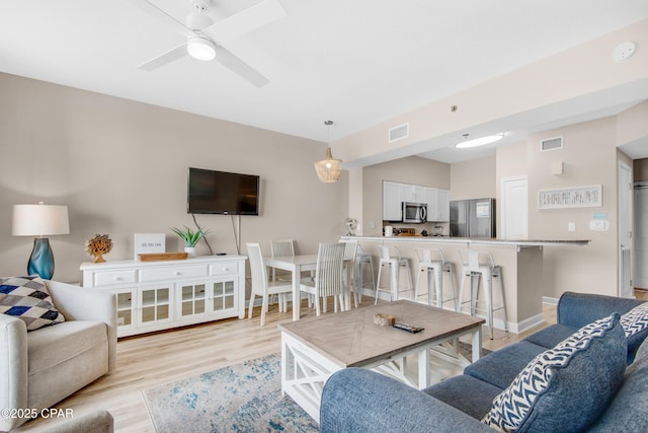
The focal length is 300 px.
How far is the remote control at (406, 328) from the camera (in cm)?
192.4
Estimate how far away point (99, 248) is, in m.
3.109
